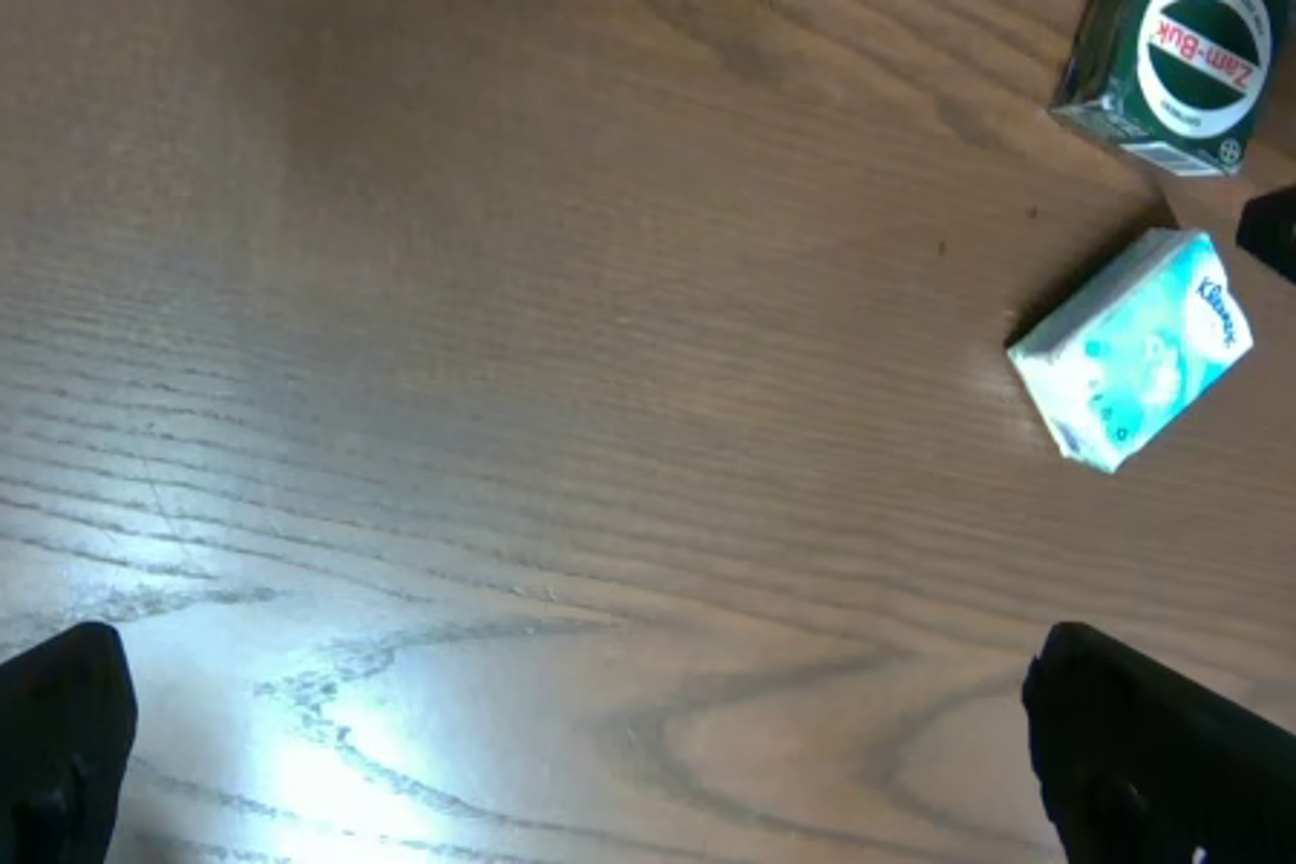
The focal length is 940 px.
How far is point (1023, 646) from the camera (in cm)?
35.7
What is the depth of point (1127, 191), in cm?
33.9
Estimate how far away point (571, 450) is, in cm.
29.7
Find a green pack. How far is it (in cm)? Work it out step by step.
Location: (1188, 24)
Edge pixels: (1086, 16), (1266, 86)
Size in the image = √((1266 - 1086)² + (86 - 16)²) = 193 px
True size ≈ 6.7 cm
Distance from the camera = focal length · true size / size in the image = 940 · 6.7 / 193 = 32.6 cm
